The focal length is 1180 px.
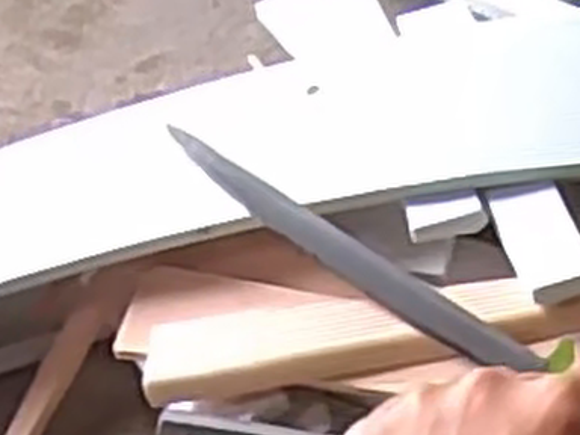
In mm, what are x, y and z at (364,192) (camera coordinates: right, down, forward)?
(44, -15, 694)

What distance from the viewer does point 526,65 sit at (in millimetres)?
763

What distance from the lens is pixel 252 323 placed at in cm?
69.6

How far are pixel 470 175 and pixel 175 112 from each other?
18.9 cm

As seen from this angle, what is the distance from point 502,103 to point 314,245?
0.534 ft

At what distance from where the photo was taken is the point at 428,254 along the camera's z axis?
69.4cm

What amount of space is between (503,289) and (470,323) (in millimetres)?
27

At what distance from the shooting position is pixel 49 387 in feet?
2.479

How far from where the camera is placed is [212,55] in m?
0.960

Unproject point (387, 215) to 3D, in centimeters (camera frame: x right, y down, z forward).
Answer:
(5.7, -0.1, 69.3)

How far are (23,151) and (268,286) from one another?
0.199 m

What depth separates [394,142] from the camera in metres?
0.716

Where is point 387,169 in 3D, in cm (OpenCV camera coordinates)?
(5.8, -2.8, 70.1)

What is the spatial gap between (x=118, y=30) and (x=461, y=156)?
39.4 cm

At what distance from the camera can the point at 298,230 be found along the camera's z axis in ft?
2.216

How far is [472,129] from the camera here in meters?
0.722
